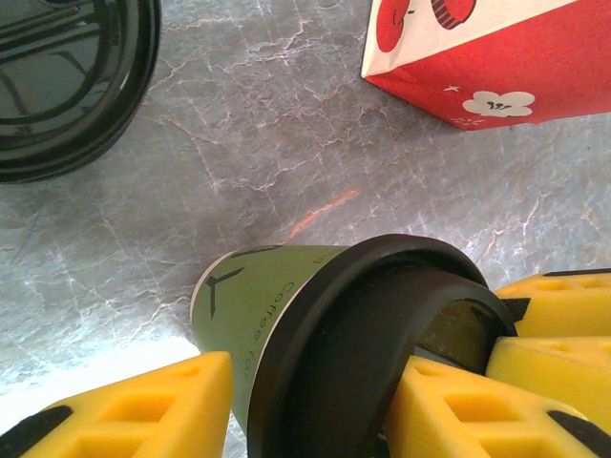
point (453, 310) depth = 11 centimetres
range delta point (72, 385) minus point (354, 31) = -6 centimetres
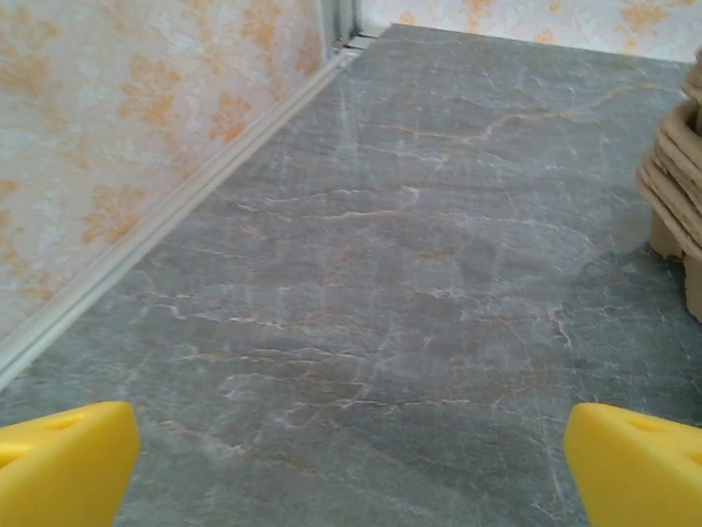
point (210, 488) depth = 17 centimetres
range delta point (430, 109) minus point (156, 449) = 16 centimetres
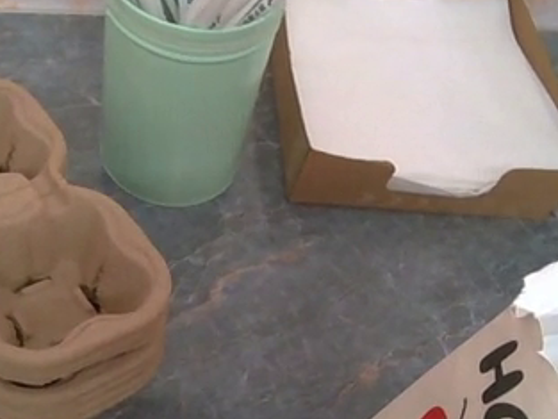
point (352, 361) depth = 47 centimetres
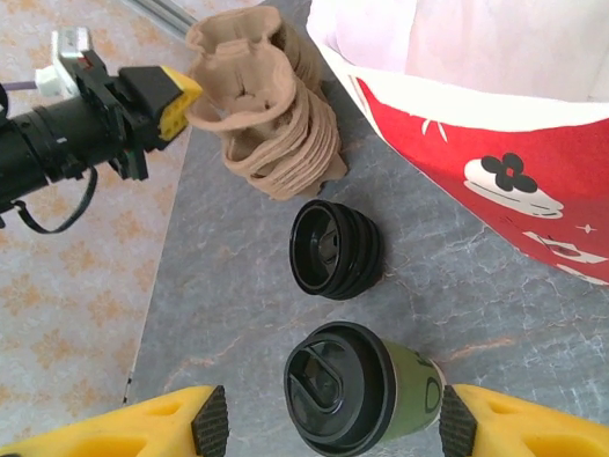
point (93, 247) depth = 76 centimetres
